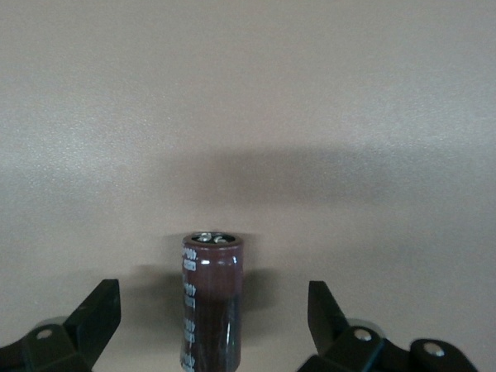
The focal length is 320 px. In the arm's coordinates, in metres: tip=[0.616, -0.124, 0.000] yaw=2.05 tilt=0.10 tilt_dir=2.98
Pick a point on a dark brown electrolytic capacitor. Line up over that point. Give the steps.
Dark brown electrolytic capacitor: at (212, 305)
Where the gripper would land: (214, 298)
Gap right in the picture ≈ -0.001 m
Gap up in the picture ≈ 0.005 m, ignoring height (the point only appears below the landing spot because of the viewpoint)
Picture right, in the arm's axes = (cos(yaw), sin(yaw)) = (cos(2.05), sin(2.05)) = (-0.461, 0.887)
Picture up, in the arm's axes = (-sin(yaw), cos(yaw)) = (-0.887, -0.461)
Move = gap right * picture right + gap up * picture up = -0.001 * (-0.461, 0.887) + 0.005 * (-0.887, -0.461) = (-0.004, -0.003) m
Target = tip + move = (0.616, -0.124) + (-0.004, -0.003) = (0.612, -0.127) m
Distance to move = sqrt((-0.004)^2 + (-0.003)^2) = 0.005 m
Lined up before the move (within 0.02 m)? 0.005 < 0.02, so yes
